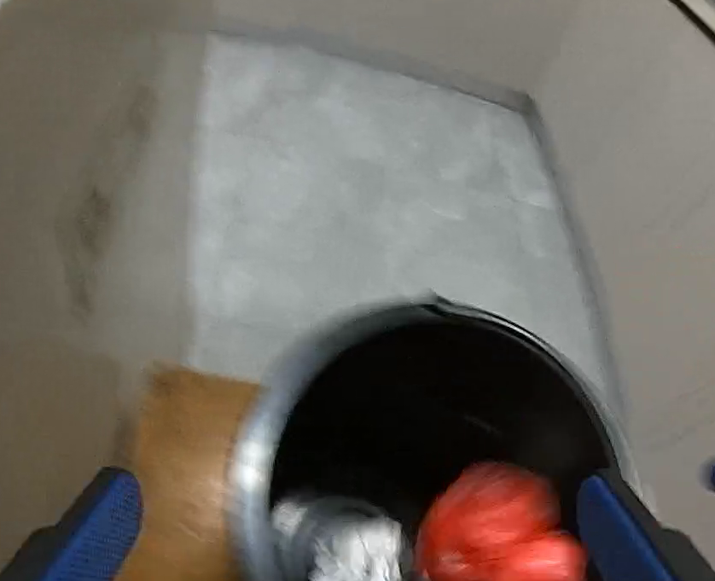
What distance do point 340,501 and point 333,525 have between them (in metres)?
0.025

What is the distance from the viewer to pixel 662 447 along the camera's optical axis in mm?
986

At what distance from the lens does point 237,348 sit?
1.002 m

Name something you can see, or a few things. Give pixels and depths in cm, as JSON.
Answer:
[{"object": "red plastic bag", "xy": [498, 546], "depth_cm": 32.3}, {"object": "wooden board", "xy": [183, 495], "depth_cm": 43.5}, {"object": "black bucket", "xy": [285, 392], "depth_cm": 26.5}, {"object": "crumpled white paper", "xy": [362, 563], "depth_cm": 42.7}]

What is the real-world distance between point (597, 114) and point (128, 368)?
1444 mm

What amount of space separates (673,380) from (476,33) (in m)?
1.259

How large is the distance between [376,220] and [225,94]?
1.995ft

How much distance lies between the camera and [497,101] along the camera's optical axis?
1834mm

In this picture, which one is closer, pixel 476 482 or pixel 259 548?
pixel 259 548

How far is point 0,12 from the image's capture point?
0.266ft

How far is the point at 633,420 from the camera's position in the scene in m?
1.101

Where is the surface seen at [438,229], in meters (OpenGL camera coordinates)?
(0.213, 0.162, -1.355)

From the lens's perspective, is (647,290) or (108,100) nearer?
(108,100)

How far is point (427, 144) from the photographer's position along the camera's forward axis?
61.19 inches

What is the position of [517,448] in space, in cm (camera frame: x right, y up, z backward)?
(12.3, -11.9, -37.4)

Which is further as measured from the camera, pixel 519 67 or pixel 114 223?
pixel 519 67

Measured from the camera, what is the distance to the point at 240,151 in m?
1.310

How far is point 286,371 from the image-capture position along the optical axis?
0.274 metres
